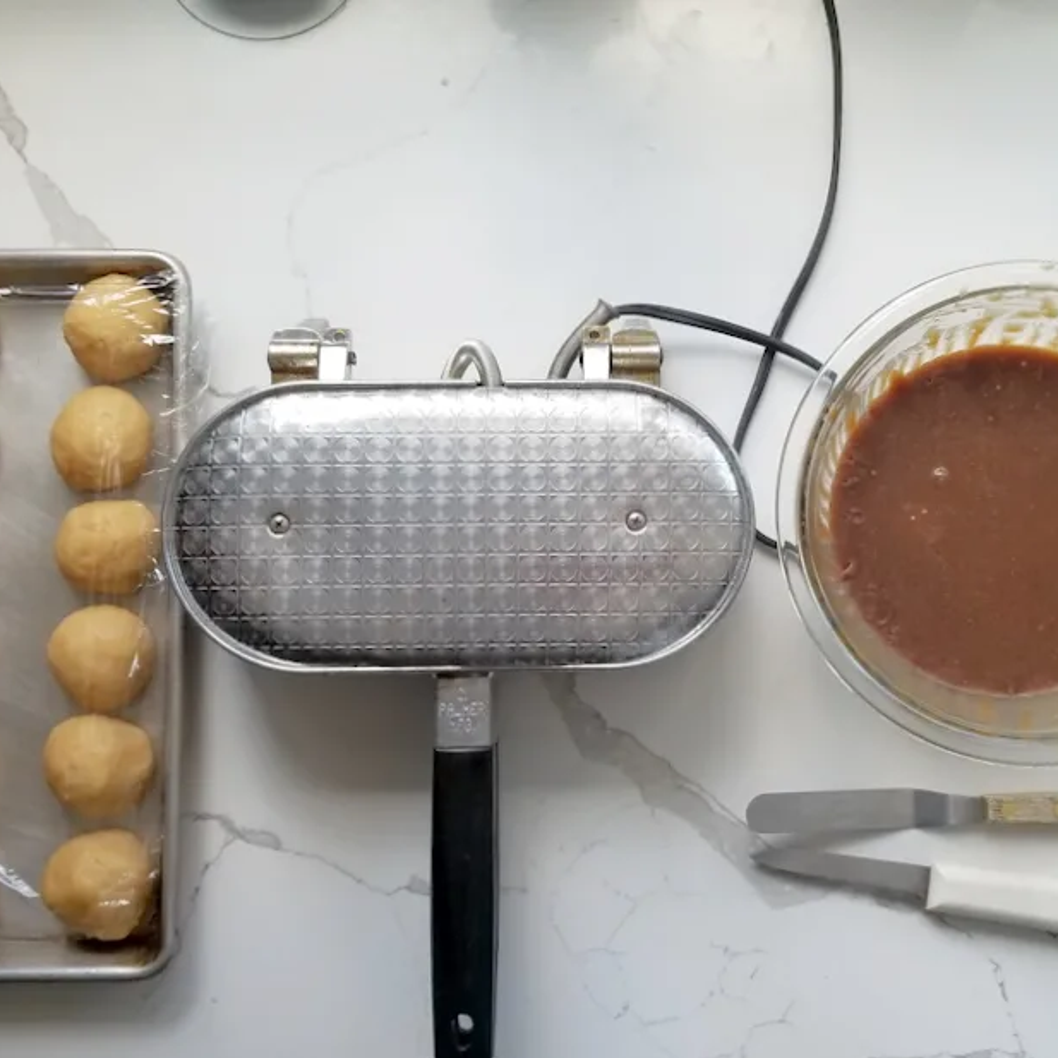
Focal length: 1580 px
[request] What's the physical length of the textured metal plate seen at [458, 525]? Round it. Say it as you would aloud.
[reply] Twenty-five centimetres
[request] depth from camera for the textured metal plate seen at [458, 525]
Round it. Say it as you would aloud.
[reply] Sixty-eight centimetres
[request] Say the depth of the offset spatula seen at [964, 808]. Round it. Say it as you would aloud.
[reply] Seventy-three centimetres
